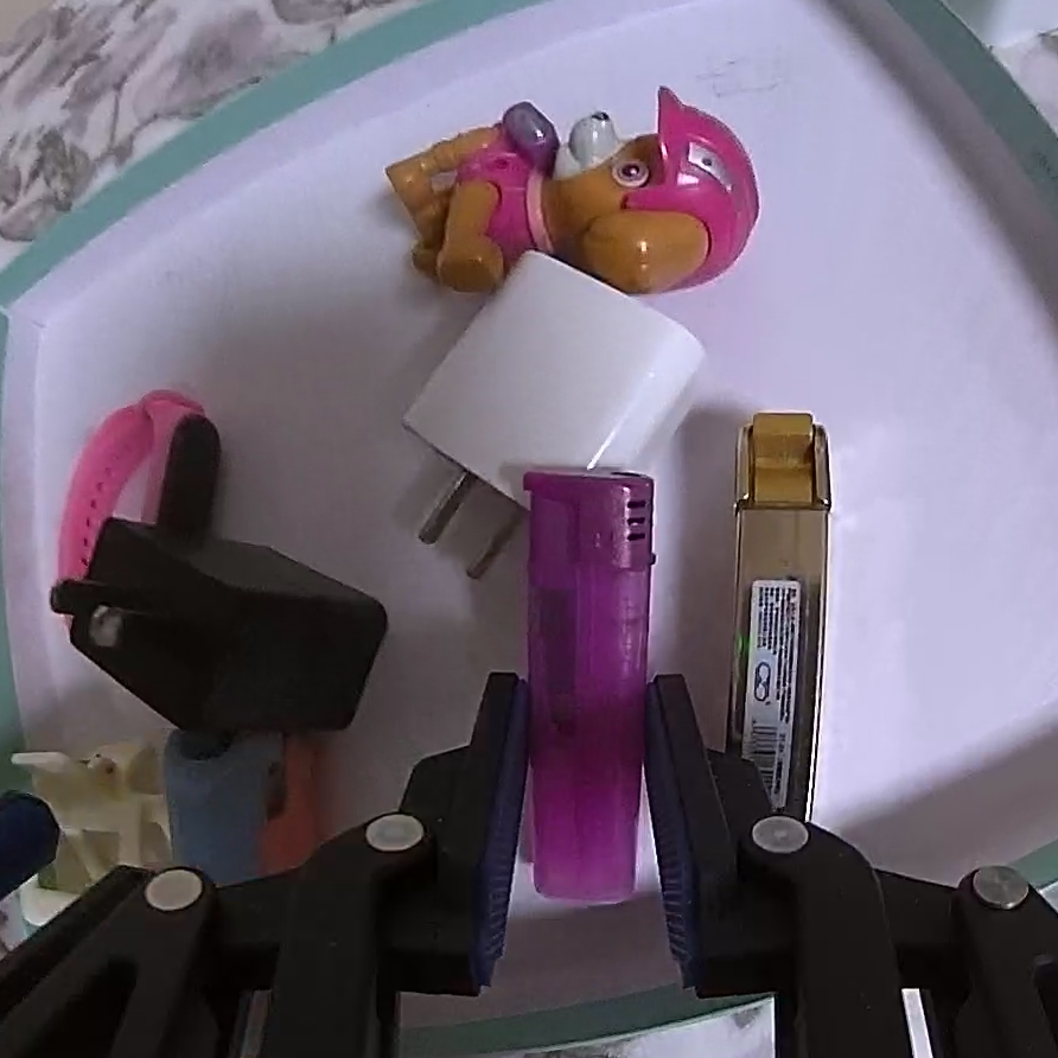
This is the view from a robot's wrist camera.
How wide does the purple lighter measure? Answer in a sentence.
Answer:
My estimate is 0.019m.
Estimate the camera's range to the purple lighter. Answer in a sentence.
Answer:
It's roughly 0.109m from the lens.
